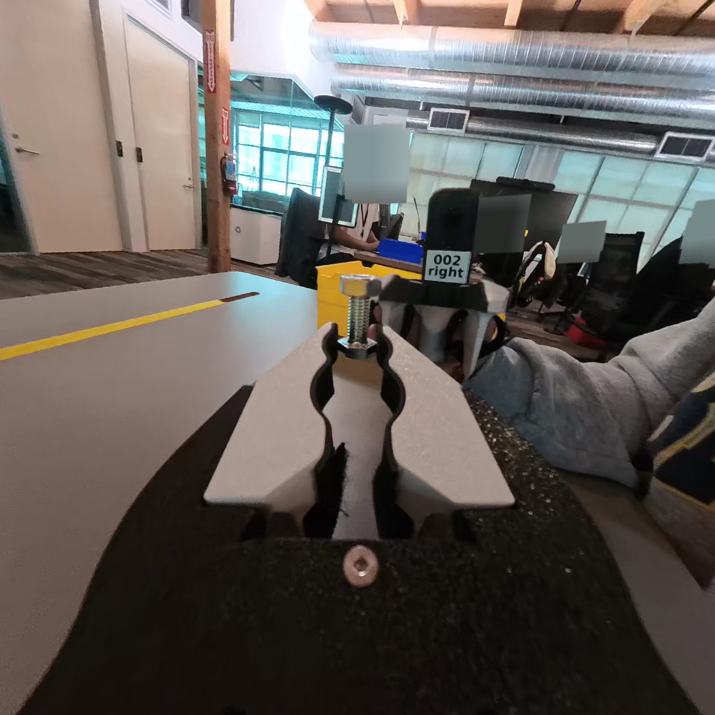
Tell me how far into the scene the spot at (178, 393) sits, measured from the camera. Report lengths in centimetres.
28.3cm
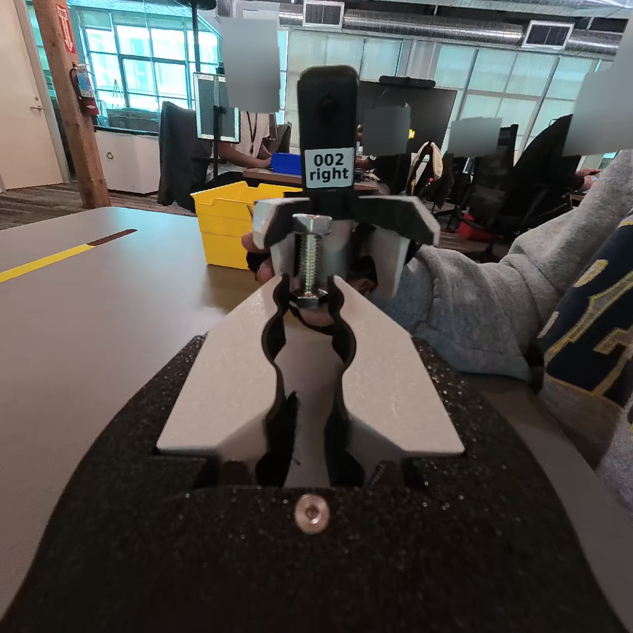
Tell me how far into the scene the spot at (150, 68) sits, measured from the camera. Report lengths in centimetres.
475.7cm
